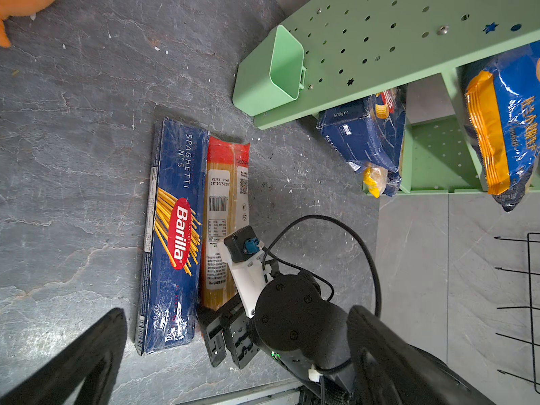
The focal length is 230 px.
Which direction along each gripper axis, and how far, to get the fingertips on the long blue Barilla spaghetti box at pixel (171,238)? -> Left: 3.1 inches, then down: 3.4 inches, then forward: 6.6 inches
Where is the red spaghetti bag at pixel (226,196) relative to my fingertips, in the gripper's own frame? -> Left: 0.5 inches, then down: 2.8 inches, then forward: 9.6 inches
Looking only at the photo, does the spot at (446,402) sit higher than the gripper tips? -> No
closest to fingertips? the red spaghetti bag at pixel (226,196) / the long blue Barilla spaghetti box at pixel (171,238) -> The long blue Barilla spaghetti box
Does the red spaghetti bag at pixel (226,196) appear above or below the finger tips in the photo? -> Above
